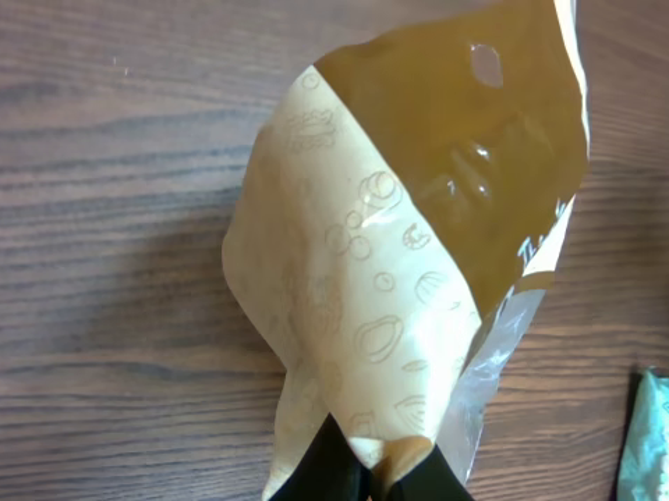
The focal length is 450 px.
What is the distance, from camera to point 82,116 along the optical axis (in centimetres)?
21.3

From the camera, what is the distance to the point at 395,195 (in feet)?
0.267

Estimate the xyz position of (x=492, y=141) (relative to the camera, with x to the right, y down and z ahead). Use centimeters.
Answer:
(3.2, -2.2, 8.9)

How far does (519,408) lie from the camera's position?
0.927 feet

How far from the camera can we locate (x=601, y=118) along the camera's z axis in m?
0.318

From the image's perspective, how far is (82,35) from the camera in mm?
214

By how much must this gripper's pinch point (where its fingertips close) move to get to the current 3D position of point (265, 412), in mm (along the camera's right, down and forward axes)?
(-41, 48, 137)

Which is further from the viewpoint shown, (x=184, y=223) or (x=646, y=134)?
(x=646, y=134)

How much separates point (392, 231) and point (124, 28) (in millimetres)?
204

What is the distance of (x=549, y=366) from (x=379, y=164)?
26.7cm

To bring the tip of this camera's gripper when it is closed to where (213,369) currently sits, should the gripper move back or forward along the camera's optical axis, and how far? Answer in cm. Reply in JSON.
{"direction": "forward", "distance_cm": 13.0}

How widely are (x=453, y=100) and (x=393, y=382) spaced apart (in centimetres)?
5.6

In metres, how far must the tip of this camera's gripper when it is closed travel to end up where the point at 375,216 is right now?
0.043

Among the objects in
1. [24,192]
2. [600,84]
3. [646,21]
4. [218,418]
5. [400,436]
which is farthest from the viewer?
[646,21]

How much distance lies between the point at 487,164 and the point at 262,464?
0.201m

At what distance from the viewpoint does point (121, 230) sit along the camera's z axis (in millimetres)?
215

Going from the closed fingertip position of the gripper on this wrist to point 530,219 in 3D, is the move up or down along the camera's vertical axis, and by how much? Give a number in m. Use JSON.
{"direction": "up", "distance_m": 0.040}

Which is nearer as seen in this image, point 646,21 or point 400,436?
point 400,436

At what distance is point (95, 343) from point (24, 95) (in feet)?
0.369

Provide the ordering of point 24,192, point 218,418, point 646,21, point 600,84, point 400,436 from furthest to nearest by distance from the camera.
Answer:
point 646,21, point 600,84, point 218,418, point 24,192, point 400,436

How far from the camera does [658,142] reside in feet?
1.108

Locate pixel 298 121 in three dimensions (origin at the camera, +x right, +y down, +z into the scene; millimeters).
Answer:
(-7, -25, 89)

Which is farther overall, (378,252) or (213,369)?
(213,369)

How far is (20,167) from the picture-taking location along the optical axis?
0.670 feet

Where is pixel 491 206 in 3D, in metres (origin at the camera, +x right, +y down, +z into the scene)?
(0.030, -0.008, 0.084)

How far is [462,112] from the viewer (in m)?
0.089

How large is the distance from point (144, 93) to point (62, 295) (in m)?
0.100
